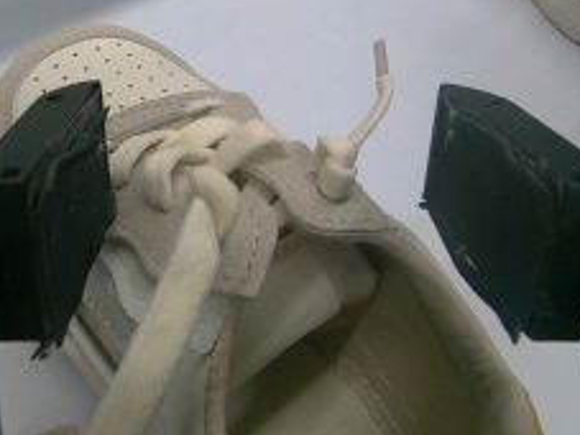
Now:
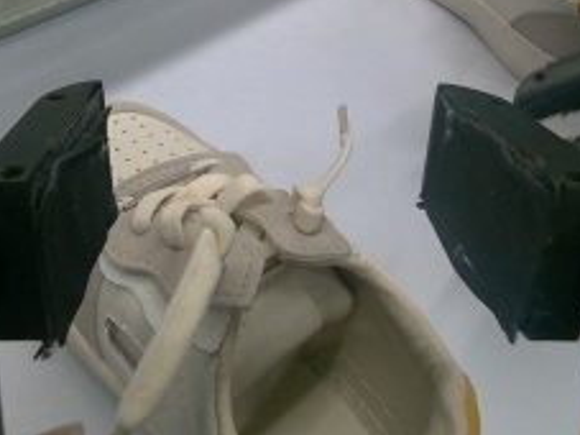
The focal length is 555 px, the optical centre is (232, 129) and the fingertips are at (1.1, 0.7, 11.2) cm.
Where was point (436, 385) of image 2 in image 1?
[487, 397]
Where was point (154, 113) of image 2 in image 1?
[146, 42]
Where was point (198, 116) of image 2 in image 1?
[197, 47]
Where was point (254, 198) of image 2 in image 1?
[265, 150]
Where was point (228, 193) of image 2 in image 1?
[232, 142]
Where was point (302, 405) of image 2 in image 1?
[305, 396]
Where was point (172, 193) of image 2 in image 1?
[161, 138]
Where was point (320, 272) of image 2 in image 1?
[343, 247]
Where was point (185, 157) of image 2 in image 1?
[179, 95]
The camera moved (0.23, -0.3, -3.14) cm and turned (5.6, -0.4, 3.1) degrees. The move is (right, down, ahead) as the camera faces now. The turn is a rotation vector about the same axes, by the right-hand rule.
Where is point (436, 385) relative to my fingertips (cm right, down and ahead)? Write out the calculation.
Match in image 1: (487, 397)
Lens distortion: small
Without the rotation = (487, 397) rotated by (-5.6, 0.4, -3.1) degrees = (522, 453)
Parallax in x = 522 − 436 = 86 px
Pixels from centre = 522 − 232 = 290 px
Depth = (focal length × move right − pixels from centre × move ahead) ÷ parallax = (555 × 0.23 − 290 × (-3.14)) ÷ 86 = (127.65 − (-910.6)) ÷ 86 = 1038.25 ÷ 86 = 12.1 cm
Right of the camera = (x − centre x) × depth ÷ focal length = (436 − 232) × 12.1 ÷ 555 = 4.4 cm
Down from the camera = (y − centre y) × depth ÷ focal length = (385 − 129) × 12.1 ÷ 555 = 5.6 cm
Offset = (right, down, depth) − fingertips = (4.4, 5.6, 12.1) − (1.1, 0.7, 11.2) = (3.3, 4.9, 0.9) cm
Is that point where the fingertips would close? no
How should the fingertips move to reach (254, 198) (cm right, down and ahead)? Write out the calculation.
Match in image 1: (265, 150)
Lens distortion: small
Without the rotation = (265, 150) rotated by (-5.6, 0.4, -3.1) degrees = (272, 203)
Parallax in x = 272 − 254 = 18 px
Pixels from centre = 272 − 232 = 40 px
Depth = (focal length × move right − pixels from centre × move ahead) ÷ parallax = (555 × 0.23 − 40 × (-3.14)) ÷ 18 = (127.65 − (-125.6)) ÷ 18 = 253.25 ÷ 18 = 14.1 cm
Right of the camera = (x − centre x) × depth ÷ focal length = (254 − 232) × 14.1 ÷ 555 = 0.6 cm
Down from the camera = (y − centre y) × depth ÷ focal length = (198 − 129) × 14.1 ÷ 555 = 1.8 cm
Offset = (right, down, depth) − fingertips = (0.6, 1.8, 14.1) − (1.1, 0.7, 11.2) = (-0.5, 1.1, 2.9) cm
Is that point where the fingertips would close? no
